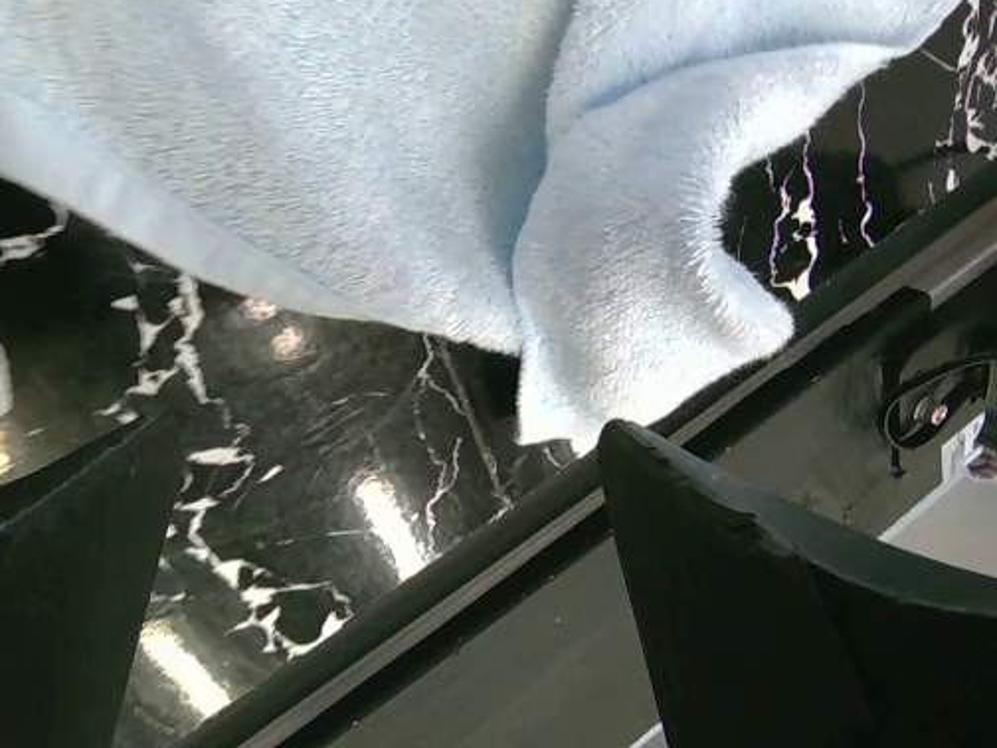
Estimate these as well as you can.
Along the tool axis, the towel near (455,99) sits beyond the tool tip by 9 centimetres.
To line up with the towel, the gripper must shift right.
